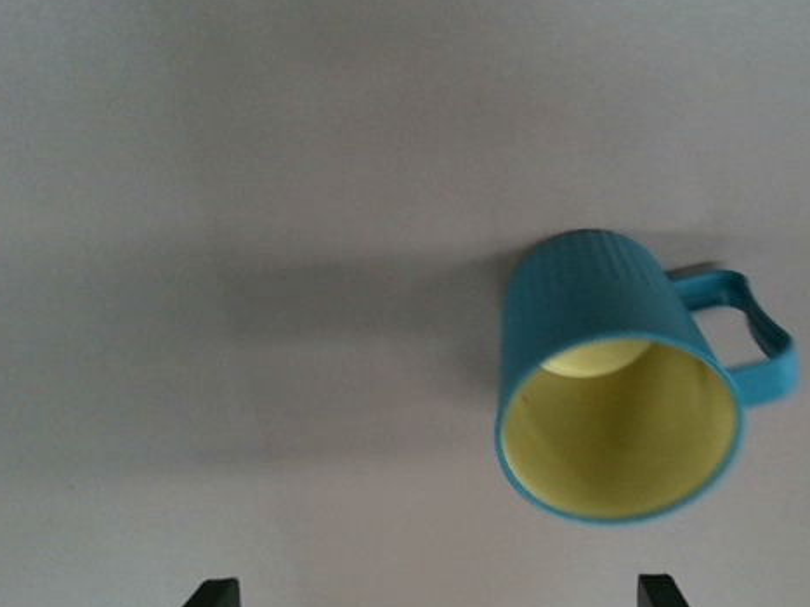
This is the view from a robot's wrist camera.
Horizontally, the cup seen at x=621, y=415 falls on this side of the gripper in the photo: right
In this photo, the way the handle seen at x=767, y=380 must go, left or right, to reach the cup seen at x=621, y=415 is left.
